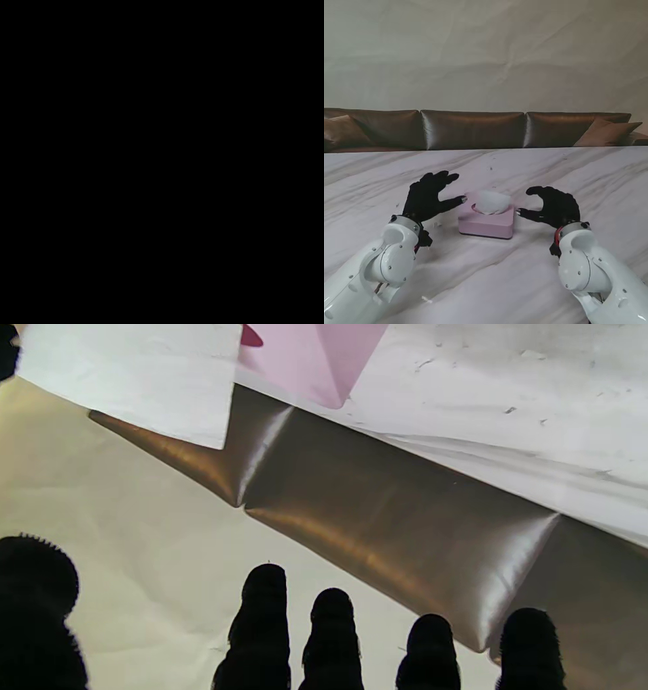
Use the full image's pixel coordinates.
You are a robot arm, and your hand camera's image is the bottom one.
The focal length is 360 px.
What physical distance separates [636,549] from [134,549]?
0.678 metres

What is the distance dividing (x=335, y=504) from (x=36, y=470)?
59.1 cm

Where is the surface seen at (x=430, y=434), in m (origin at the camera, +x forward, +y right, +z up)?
(0.391, 0.116, 0.076)

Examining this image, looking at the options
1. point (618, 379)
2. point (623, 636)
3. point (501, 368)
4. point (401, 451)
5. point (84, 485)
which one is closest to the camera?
point (618, 379)

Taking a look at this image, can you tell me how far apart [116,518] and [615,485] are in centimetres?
66.5

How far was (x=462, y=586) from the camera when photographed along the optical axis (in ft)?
1.414

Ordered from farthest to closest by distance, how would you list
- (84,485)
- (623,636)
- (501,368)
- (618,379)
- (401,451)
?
1. (84,485)
2. (401,451)
3. (623,636)
4. (501,368)
5. (618,379)

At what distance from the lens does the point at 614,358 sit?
173mm

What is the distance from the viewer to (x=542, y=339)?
0.185m

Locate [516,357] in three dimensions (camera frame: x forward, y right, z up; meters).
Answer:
(0.207, 0.109, 0.084)

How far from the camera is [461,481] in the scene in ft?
1.533

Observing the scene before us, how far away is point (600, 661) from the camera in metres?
0.368

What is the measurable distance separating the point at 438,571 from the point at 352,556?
0.364 feet

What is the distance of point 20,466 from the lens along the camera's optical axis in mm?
690

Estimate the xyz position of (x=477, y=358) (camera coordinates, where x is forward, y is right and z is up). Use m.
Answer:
(0.226, 0.095, 0.091)

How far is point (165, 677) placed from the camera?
1.637 ft

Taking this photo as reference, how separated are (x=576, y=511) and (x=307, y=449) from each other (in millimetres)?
349

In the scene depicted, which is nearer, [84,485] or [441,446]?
[441,446]

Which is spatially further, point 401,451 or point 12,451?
point 12,451

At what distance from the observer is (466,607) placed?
423 mm

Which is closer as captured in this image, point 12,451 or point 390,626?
point 390,626

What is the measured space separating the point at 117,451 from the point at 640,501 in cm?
72.4

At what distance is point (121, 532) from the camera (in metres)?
0.587
